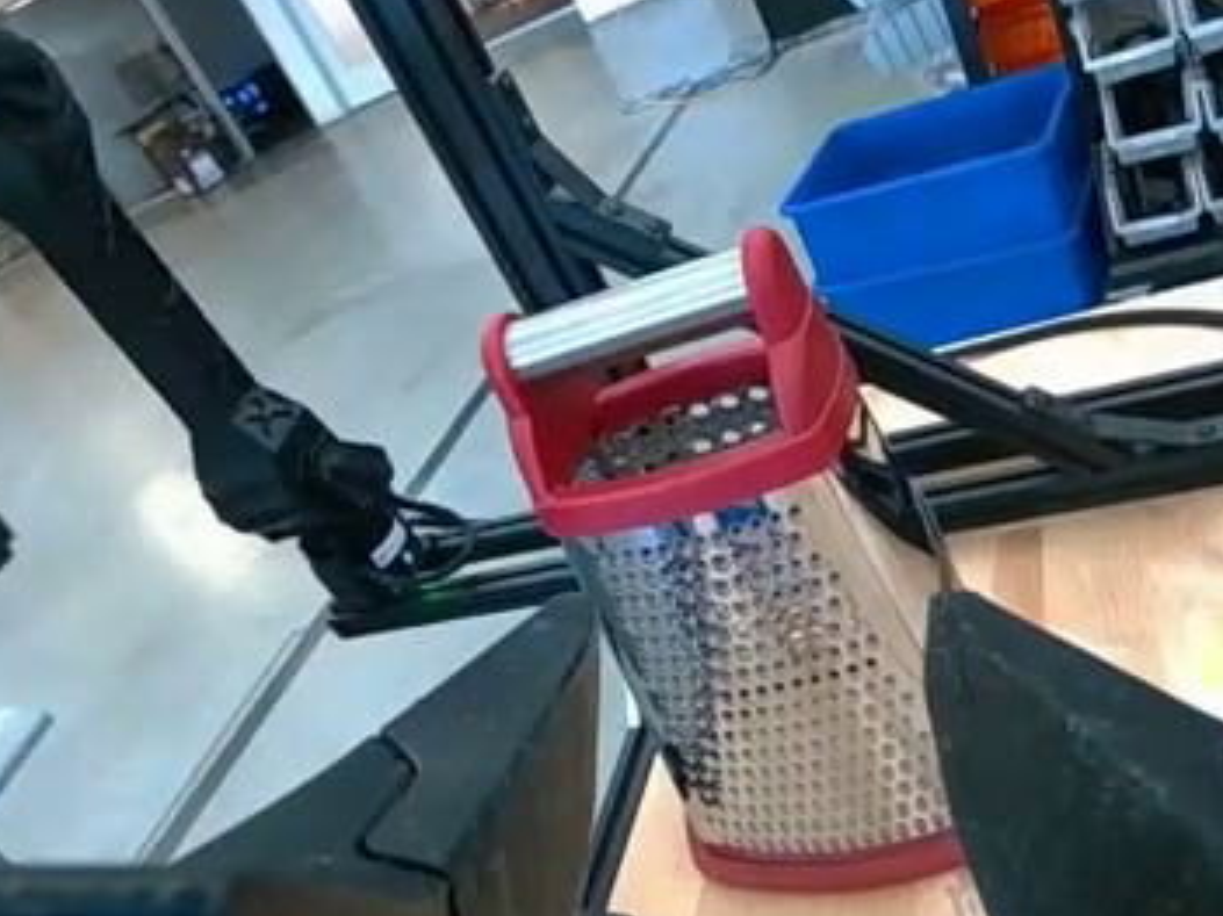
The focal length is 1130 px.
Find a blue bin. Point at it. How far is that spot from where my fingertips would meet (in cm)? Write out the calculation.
Where the fingertips would meet: at (758, 633), depth ≈ 10.9 cm
Blue bin: at (949, 179), depth ≈ 204.9 cm
Ahead = object depth − fingertip depth = 204.9 − 10.9 = 194.0 cm
Right of the fingertips ≈ 53.6 cm
Down from the fingertips ≈ -49.7 cm
Straight-line distance = √(ahead² + right² + down²) = √(194.0² + 53.6² + (-49.7)²) = 207.3 cm
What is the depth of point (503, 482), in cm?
270.5
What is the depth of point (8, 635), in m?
3.261
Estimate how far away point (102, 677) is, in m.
2.771
